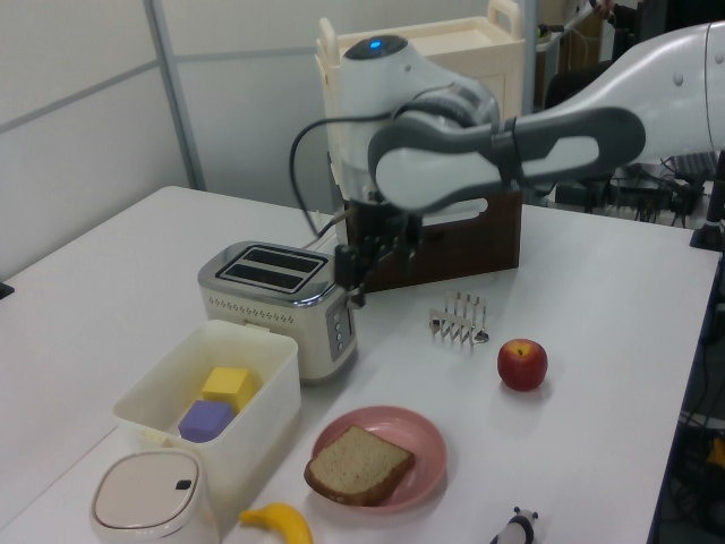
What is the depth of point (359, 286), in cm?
90.0
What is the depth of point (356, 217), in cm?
85.5
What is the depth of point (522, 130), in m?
0.606
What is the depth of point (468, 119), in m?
0.693
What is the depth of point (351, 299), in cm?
92.7
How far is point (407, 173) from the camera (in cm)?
65.6
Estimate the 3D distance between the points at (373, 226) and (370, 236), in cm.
1.7
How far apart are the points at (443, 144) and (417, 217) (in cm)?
28.7
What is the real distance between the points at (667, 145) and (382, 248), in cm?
38.3
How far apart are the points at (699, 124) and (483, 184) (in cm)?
18.7
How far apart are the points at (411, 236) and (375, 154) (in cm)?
29.7
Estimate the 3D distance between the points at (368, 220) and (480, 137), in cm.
24.9
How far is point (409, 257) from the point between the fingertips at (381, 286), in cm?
5.6
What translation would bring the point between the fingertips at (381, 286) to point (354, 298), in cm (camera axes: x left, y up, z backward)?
3.7, -1.6, 4.4
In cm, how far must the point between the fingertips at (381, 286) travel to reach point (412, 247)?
7.0
